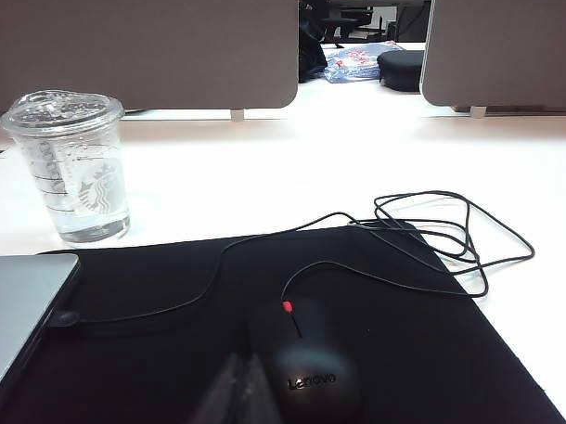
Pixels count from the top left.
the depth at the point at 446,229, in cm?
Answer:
42.6 centimetres
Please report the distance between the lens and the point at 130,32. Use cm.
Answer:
63.0 centimetres
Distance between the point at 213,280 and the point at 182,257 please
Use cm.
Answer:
4.6 centimetres
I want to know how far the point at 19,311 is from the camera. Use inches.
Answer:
11.6 inches
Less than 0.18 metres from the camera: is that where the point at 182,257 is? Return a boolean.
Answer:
false
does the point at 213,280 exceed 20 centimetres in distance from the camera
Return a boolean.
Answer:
true
